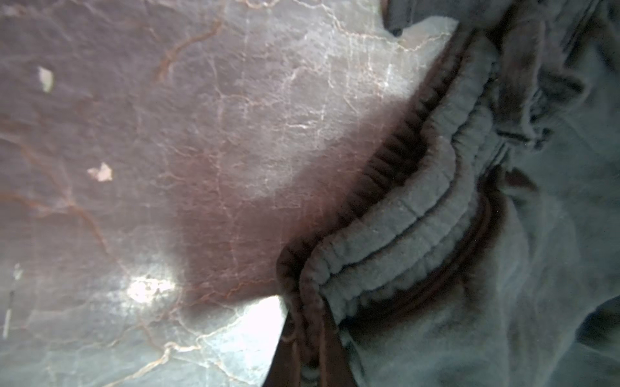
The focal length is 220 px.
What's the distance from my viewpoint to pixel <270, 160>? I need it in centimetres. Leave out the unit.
9.5
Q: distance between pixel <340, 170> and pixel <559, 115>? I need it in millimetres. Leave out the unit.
139
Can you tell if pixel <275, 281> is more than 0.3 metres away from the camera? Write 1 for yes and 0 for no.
0
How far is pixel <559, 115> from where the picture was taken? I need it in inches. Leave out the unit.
5.1
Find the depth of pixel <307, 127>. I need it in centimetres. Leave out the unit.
9.8
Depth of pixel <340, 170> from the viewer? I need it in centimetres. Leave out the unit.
10.7
